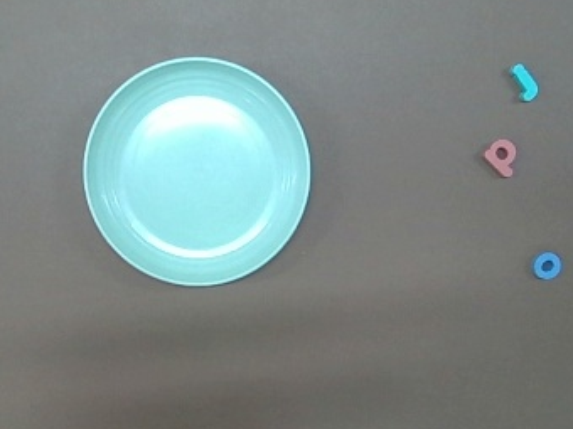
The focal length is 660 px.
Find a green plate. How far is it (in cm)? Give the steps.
Position in the image: (196, 164)
Edges: (197, 58), (197, 285)
Apparent span = 285 - 58 = 227 px
Actual span: about 19.6 cm
Distance = focal length * actual span / apparent span = 660 * 19.6 / 227 = 57.0 cm
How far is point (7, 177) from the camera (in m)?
0.595
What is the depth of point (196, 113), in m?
0.574
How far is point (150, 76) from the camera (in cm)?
55.6
